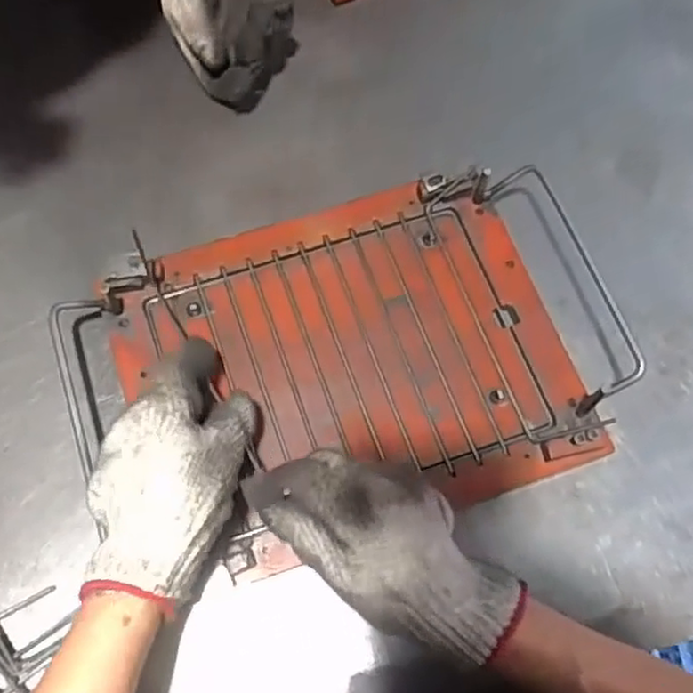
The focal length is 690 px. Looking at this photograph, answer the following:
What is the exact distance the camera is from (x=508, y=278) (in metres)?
0.512

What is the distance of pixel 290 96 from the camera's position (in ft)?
1.919

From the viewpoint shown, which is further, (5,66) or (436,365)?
(5,66)

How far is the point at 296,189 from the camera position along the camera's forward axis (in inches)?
21.46

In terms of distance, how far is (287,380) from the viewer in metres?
0.477

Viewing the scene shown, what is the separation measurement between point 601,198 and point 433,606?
0.380 metres

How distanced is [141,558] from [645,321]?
1.287 feet

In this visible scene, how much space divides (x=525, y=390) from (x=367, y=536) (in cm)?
19.5

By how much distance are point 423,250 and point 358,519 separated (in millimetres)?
245

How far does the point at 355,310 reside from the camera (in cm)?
49.8

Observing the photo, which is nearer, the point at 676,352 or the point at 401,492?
the point at 401,492

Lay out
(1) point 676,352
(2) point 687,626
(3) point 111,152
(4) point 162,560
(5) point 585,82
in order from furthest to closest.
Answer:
(5) point 585,82 > (3) point 111,152 > (1) point 676,352 > (2) point 687,626 > (4) point 162,560

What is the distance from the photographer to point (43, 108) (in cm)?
58.1

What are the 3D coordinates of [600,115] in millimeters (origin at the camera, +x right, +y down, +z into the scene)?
(223, -202, 619)

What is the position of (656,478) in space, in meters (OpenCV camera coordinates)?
(0.214, 0.091, 0.472)

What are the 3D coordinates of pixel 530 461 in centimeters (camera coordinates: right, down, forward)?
(12.4, 7.7, 46.0)

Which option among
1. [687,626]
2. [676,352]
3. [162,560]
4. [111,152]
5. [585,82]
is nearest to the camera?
[162,560]

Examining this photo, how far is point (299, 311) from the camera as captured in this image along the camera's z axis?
497mm

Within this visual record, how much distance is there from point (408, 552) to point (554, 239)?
30.2 centimetres

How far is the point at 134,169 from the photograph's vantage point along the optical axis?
562mm

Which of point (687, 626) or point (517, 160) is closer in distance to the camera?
point (687, 626)

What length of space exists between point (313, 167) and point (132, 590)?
356mm

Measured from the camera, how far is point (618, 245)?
537 mm
